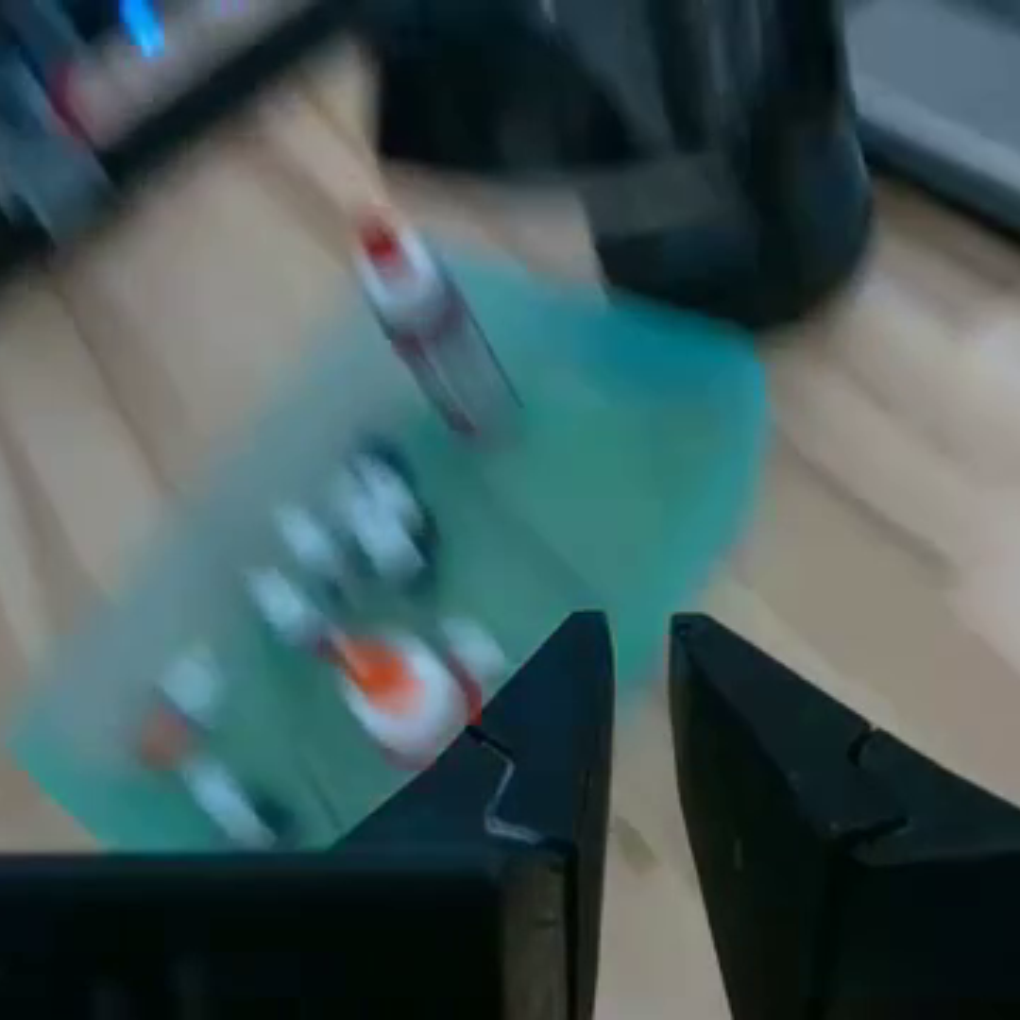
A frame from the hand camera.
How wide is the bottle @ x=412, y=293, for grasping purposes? Maybe 3.4 cm.
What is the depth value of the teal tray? I'd estimate 37.9 cm.
